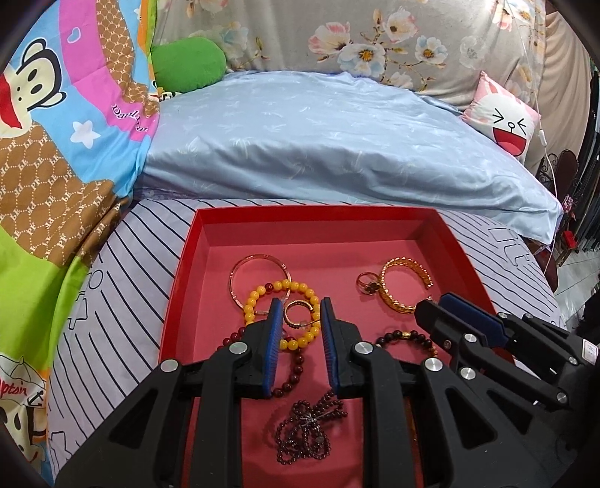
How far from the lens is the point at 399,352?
0.157 metres

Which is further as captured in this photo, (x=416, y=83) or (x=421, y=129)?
(x=416, y=83)

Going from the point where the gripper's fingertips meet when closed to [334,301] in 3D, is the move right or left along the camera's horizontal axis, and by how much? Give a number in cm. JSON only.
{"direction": "right", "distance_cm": 2.9}

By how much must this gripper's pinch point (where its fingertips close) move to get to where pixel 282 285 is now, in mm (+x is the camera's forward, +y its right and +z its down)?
(59, -14, -1)

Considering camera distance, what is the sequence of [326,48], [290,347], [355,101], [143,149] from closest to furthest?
[290,347] → [143,149] → [355,101] → [326,48]

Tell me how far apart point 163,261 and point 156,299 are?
4.6 cm

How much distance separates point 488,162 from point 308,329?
60.1cm

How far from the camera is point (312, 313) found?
0.590ft

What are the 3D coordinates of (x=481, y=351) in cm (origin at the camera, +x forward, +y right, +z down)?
(7.3, 8.3, 5.0)

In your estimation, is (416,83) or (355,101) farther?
(416,83)

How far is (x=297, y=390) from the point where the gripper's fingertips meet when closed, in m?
0.069

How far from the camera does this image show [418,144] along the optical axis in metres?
0.384

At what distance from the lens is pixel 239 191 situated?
35.2 centimetres

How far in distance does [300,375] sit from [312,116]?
44.5cm

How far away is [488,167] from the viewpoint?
38.8cm

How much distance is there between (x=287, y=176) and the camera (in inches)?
13.55

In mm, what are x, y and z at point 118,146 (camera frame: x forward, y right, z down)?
(276, -310, -165)

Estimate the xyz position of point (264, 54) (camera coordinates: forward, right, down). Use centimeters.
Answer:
(74.5, -15.6, -82.0)

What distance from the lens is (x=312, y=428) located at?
0.361 feet

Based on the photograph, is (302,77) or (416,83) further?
(416,83)

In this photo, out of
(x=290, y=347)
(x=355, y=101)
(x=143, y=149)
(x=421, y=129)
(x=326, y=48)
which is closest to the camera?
(x=290, y=347)

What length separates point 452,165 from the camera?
34.9cm

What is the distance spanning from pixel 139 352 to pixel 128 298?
0.058m

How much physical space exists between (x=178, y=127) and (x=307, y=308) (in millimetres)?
407

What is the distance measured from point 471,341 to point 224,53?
1.161 m

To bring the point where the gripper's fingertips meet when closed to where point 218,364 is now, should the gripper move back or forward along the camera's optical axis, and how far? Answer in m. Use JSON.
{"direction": "back", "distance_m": 0.063}

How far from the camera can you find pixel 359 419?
0.123 meters
